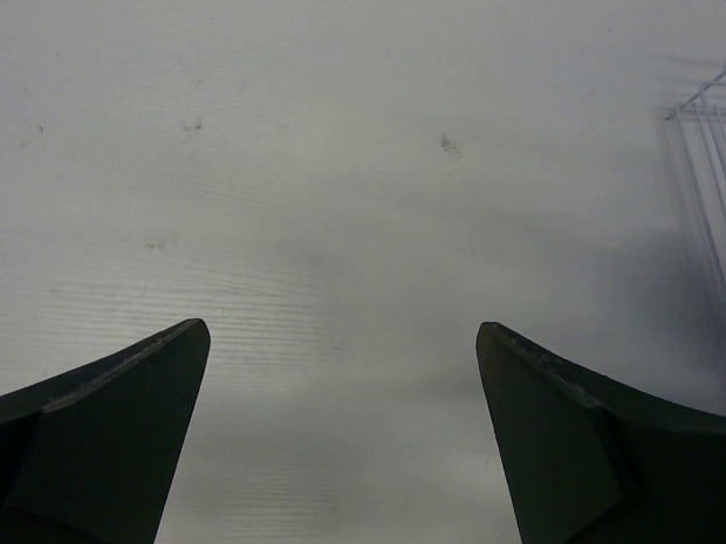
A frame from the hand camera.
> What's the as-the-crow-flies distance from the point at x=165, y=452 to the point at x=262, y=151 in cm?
It's about 24.7 cm.
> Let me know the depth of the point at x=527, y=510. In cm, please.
I'd say 10.7 cm.
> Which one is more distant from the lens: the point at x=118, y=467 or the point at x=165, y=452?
I'd go with the point at x=165, y=452.
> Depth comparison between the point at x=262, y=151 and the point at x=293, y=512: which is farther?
Probably the point at x=262, y=151.
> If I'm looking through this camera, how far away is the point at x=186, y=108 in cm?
About 31.6 cm.
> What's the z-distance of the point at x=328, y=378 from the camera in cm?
Approximately 30.4 cm.
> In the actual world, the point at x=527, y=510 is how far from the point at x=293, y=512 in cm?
Approximately 21.2 cm.
